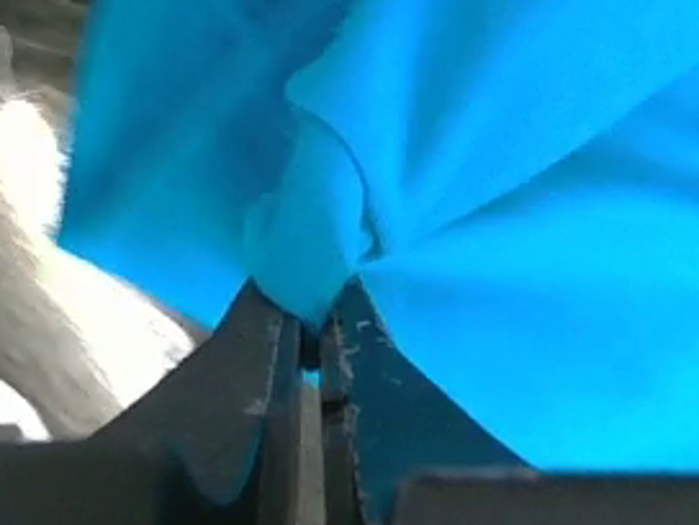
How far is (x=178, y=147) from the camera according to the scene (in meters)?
0.169

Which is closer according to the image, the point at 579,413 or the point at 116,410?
the point at 116,410

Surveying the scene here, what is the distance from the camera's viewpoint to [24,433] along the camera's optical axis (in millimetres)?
212

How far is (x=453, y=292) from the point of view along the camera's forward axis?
0.168 meters

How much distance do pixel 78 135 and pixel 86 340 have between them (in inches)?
1.87

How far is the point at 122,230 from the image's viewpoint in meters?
0.174

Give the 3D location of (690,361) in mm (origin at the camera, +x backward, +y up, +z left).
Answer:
(-179, -17, -60)

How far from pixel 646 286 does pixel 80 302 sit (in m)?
0.109

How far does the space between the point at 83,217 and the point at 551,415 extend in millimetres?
91

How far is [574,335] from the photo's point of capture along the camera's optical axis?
0.570 ft

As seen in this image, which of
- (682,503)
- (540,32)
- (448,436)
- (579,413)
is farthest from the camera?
(579,413)

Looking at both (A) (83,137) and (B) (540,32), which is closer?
(B) (540,32)

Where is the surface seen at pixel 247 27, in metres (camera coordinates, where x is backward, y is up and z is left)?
(-0.162, 0.039, 0.017)

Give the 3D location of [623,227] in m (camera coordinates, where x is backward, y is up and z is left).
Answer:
(-0.165, 0.006, -0.045)

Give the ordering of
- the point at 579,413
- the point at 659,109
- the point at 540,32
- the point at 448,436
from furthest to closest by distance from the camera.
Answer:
the point at 579,413 > the point at 659,109 > the point at 540,32 > the point at 448,436

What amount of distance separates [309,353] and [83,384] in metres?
0.102

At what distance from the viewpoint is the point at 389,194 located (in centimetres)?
13.4

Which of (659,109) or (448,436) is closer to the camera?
(448,436)

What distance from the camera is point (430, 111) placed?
0.132 meters

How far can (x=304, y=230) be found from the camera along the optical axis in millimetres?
125

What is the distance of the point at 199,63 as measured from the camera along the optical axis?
0.544 feet

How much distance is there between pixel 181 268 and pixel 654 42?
85mm

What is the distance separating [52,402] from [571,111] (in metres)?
0.128
